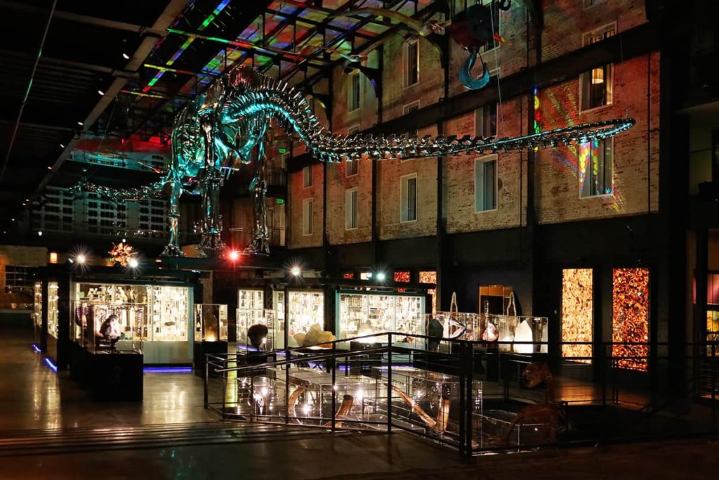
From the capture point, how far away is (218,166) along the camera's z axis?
11.1 m

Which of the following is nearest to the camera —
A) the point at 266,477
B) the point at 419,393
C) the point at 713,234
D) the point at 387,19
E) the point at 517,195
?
the point at 266,477

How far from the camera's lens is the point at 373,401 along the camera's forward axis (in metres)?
10.3

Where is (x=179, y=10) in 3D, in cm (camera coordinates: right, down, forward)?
(-147, -187, 559)

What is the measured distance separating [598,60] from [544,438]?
10010 millimetres

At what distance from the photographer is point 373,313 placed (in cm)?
1702

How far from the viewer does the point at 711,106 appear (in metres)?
13.2

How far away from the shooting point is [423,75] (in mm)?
21969

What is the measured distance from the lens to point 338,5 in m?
21.6

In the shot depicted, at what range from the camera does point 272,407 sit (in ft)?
36.2

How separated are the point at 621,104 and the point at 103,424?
12.3 meters

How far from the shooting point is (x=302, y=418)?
9.35 meters

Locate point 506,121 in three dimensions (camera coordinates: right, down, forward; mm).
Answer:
(3944, -3182, 18391)

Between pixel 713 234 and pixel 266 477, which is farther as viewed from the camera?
pixel 713 234

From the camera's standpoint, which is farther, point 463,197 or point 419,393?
point 463,197

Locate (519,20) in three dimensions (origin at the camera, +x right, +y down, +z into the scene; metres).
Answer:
(4.22, -5.78, 18.05)

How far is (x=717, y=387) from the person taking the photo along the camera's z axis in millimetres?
12164

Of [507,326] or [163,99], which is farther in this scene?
[163,99]

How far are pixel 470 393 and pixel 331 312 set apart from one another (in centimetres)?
1063

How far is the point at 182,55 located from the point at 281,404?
16.4 m

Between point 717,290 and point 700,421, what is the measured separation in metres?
4.90

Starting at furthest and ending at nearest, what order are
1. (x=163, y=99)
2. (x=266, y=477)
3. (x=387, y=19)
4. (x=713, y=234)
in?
(x=163, y=99) → (x=387, y=19) → (x=713, y=234) → (x=266, y=477)

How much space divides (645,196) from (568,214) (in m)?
2.24
